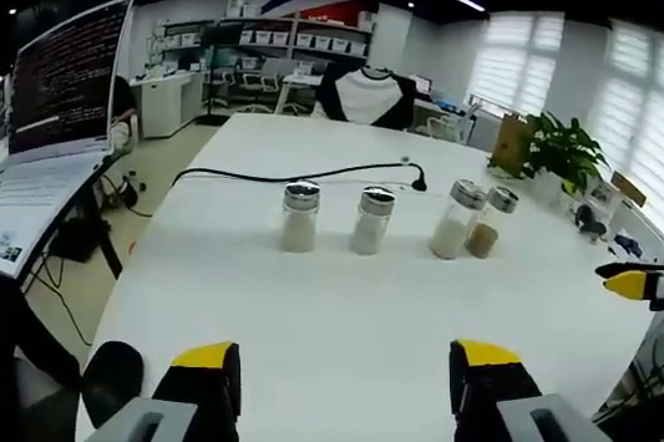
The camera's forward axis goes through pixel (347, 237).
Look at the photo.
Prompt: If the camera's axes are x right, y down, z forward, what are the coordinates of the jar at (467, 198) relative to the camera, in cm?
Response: 17.2, -4.5, 34.6

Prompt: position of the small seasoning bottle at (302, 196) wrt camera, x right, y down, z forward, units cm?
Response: -5.4, -4.1, 30.7

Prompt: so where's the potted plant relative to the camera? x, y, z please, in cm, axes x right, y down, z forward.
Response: 79.5, -28.1, 70.5

